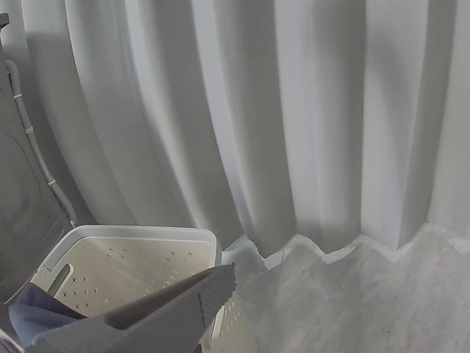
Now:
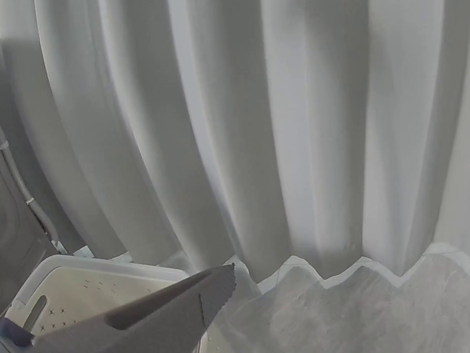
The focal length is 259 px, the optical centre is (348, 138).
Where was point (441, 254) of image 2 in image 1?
[433, 233]
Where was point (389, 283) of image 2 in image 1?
[385, 258]
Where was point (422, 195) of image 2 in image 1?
[413, 174]
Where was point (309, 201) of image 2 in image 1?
[313, 179]
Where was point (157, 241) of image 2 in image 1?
[171, 221]
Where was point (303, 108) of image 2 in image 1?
[310, 95]
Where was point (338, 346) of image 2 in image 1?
[339, 313]
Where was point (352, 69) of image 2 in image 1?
[352, 63]
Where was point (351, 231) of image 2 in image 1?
[351, 209]
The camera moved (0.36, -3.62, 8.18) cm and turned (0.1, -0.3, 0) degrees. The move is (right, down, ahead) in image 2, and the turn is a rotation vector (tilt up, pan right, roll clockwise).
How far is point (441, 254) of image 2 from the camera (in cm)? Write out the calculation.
Match in image 1: (433, 233)
Lens distortion: too large to triangulate
Estimated depth ≈ 74.8 cm
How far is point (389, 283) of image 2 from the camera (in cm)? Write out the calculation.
Match in image 1: (385, 258)
Lens distortion: too large to triangulate
Estimated depth ≈ 67.0 cm
